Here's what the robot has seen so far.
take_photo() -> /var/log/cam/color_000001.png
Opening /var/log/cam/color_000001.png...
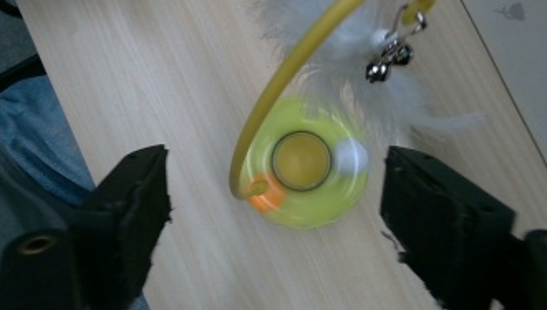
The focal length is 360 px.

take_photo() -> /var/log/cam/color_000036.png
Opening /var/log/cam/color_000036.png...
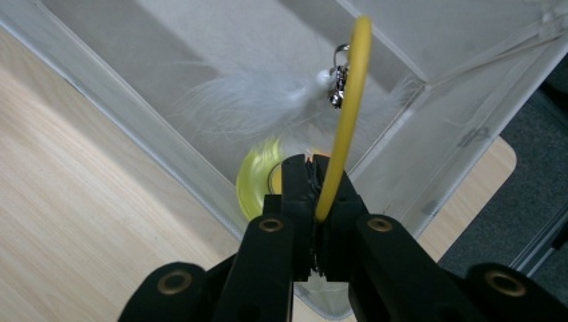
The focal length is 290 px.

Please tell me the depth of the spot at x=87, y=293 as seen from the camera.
I'd estimate 35.8 centimetres.
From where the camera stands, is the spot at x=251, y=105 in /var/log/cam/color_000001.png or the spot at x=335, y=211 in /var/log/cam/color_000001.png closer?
Closer: the spot at x=335, y=211 in /var/log/cam/color_000001.png
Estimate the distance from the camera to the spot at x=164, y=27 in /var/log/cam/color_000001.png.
28.7 centimetres from the camera.
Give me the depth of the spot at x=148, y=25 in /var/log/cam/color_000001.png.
The depth is 28.8 centimetres.
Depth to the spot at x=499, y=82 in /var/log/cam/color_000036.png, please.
22.7 centimetres.
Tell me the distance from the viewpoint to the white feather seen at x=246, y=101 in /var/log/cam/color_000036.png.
Its depth is about 36.7 centimetres.
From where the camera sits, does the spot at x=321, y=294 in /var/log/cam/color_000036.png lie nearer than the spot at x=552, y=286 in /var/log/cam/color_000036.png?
Yes.
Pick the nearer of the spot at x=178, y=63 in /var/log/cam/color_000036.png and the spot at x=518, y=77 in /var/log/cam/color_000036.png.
Closer: the spot at x=518, y=77 in /var/log/cam/color_000036.png
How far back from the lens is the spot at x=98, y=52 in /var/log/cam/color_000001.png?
Close to 28.9 centimetres.
